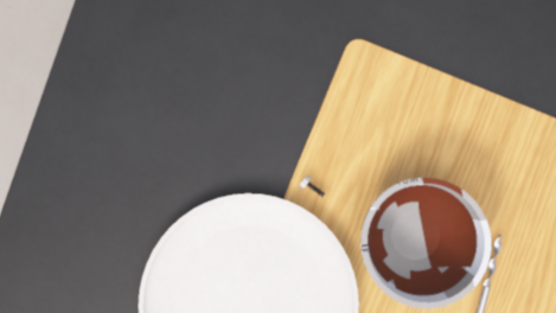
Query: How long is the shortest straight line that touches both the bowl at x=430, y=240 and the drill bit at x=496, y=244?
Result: roughly 1.1 in
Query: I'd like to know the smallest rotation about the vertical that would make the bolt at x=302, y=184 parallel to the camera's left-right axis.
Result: roughly 36°
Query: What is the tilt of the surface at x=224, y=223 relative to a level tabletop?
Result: roughly 14°
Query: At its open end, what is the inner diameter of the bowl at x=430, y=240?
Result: roughly 3.5 in
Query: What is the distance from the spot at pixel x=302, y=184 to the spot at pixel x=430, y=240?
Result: roughly 4.6 in
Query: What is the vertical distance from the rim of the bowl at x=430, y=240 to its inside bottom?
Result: roughly 1.8 in
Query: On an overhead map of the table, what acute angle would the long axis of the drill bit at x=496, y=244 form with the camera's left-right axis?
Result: roughly 74°
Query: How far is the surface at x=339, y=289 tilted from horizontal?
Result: roughly 19°
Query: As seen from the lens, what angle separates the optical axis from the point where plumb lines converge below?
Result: roughly 2°
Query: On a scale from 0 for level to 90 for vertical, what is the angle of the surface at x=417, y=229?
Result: roughly 0°
